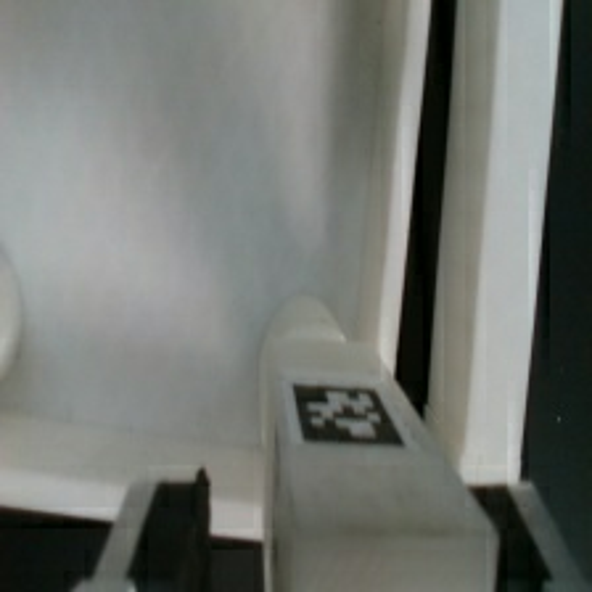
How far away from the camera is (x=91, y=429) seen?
0.151m

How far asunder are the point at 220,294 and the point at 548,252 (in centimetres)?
12.7

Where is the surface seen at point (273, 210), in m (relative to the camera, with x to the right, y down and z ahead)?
(-0.010, -0.017, 0.152)

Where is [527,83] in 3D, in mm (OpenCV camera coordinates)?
(69, -36, 128)

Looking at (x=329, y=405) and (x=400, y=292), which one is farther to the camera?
(x=400, y=292)

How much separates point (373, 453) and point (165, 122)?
10.4cm

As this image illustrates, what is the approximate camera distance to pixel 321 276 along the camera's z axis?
0.156 meters

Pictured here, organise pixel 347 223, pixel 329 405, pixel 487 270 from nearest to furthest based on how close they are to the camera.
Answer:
pixel 329 405, pixel 487 270, pixel 347 223

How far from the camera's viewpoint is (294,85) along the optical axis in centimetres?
14.8

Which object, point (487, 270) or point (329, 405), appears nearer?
point (329, 405)

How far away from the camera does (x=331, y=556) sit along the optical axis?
0.061 meters

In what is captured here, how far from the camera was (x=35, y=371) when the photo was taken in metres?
0.148

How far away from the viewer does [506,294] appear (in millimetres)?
135

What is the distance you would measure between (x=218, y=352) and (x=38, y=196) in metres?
0.068

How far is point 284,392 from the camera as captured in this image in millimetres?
94

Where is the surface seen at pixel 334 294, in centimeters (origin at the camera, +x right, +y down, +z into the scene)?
(1.3, 0.1, 15.7)

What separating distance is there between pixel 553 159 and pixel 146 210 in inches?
6.01

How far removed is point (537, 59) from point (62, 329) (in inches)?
6.48

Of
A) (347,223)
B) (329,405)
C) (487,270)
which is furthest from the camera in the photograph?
(347,223)

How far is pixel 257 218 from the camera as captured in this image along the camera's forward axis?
15.1 centimetres

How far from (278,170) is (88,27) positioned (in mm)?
69

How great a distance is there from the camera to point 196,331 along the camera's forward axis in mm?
153

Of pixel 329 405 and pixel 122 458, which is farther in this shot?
pixel 122 458
